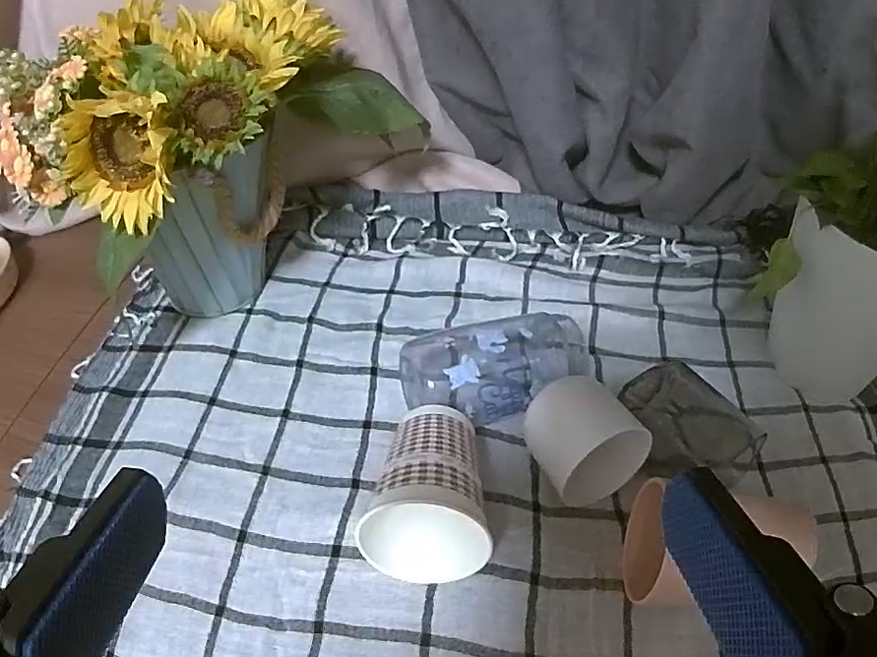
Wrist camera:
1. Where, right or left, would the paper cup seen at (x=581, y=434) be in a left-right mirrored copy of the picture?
left
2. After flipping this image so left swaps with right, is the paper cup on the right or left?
left
